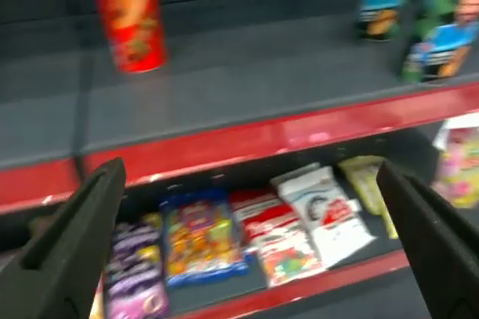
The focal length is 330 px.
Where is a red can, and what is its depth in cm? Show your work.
Position in the image: (133, 24)
Edge pixels: (109, 38), (162, 29)
Apparent size = sqrt((162 - 109)^2 + (38 - 29)^2) = 54 px
True size ≈ 7.2 cm
Distance from the camera = focal length * true size / apparent size = 330 * 7.2 / 54 = 44.0 cm
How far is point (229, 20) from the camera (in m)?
0.568
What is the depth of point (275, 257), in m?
0.683
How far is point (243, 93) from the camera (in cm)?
40.4
